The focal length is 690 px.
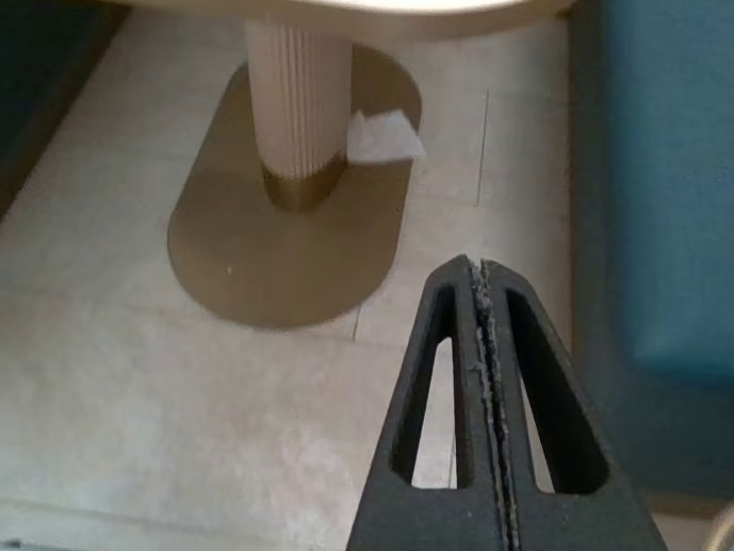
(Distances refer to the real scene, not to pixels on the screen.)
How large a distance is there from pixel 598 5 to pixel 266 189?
0.619 metres

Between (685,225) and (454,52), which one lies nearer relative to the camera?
(685,225)

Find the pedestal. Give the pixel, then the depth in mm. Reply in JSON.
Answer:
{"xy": [297, 109], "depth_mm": 1067}

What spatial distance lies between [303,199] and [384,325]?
0.908 ft

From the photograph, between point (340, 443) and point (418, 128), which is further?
point (418, 128)

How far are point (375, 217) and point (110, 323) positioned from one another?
46.7 cm

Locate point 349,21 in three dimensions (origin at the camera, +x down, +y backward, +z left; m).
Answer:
(-0.136, -0.377, 0.010)

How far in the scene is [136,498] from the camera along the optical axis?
93.0 cm

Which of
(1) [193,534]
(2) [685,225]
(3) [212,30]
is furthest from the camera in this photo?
(3) [212,30]

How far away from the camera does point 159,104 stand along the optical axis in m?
1.373

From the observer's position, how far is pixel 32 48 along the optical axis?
3.830ft

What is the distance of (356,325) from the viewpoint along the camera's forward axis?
1.100 m

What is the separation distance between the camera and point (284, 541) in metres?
0.894

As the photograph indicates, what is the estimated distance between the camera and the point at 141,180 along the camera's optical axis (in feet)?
4.108

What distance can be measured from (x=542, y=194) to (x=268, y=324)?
1.847ft

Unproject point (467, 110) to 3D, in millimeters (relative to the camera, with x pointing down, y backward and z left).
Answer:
(-335, -1408, -201)

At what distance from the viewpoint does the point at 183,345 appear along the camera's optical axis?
1.065m

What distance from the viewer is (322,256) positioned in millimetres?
1168
